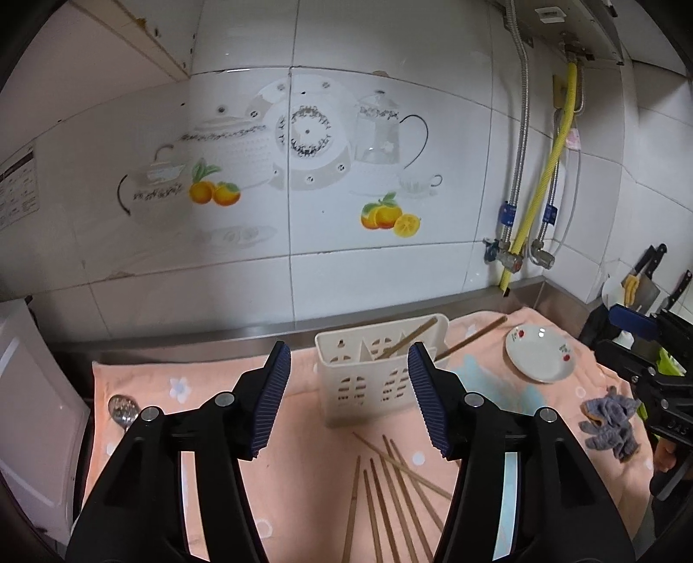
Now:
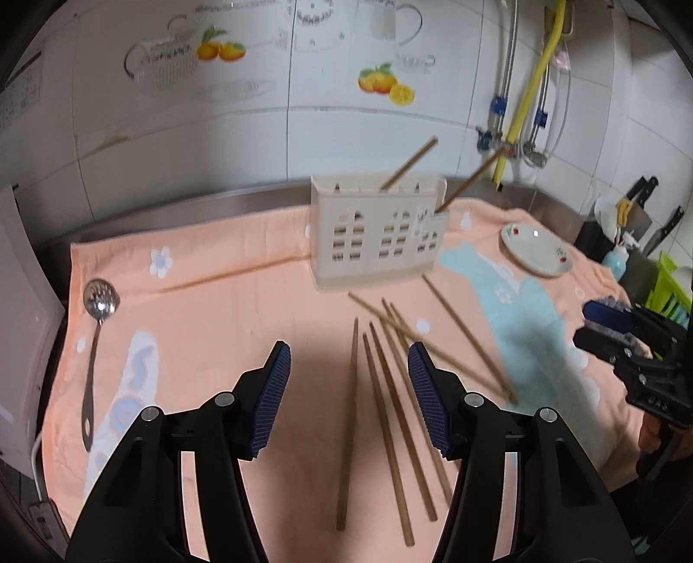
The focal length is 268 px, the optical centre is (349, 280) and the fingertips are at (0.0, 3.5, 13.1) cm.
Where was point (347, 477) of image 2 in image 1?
out of view
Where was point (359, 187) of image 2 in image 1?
[362, 341]
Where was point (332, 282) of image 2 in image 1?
[338, 420]
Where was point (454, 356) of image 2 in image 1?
[445, 488]
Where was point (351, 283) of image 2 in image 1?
[355, 420]
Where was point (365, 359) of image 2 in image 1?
[365, 494]
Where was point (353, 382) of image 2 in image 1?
[353, 513]
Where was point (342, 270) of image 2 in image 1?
[347, 412]
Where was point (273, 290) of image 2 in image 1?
[285, 424]
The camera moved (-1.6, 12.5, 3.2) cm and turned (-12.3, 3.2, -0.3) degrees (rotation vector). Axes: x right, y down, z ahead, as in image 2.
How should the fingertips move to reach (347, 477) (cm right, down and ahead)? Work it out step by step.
In image 1: out of view, so can't triangulate
Estimated depth ≈ 18.4 cm
Right of the camera ≈ -0.1 cm
Down from the camera ≈ 17.0 cm
Offset = (right, down, depth) − fingertips = (-0.1, 17.0, 18.4) − (0.0, 3.5, 13.1) = (-0.1, 13.5, 5.3) cm
If I closed now, would that point be between the fingertips? no
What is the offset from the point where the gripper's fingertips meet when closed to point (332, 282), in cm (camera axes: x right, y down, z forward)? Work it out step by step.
In image 1: (338, 420)
Lens distortion: too large to triangulate
Estimated depth ≈ 36.0 cm
Right of the camera = (x − centre x) × depth / focal length = (332 − 349) × 36.0 / 268 = -2.3 cm
Down from the camera = (y − centre y) × depth / focal length = (282 − 280) × 36.0 / 268 = 0.3 cm
Offset = (right, down, depth) − fingertips = (-2.3, 0.3, 36.0) − (0.0, 3.5, 13.1) = (-2.3, -3.2, 22.9) cm
If I closed now, would that point be between the fingertips? no
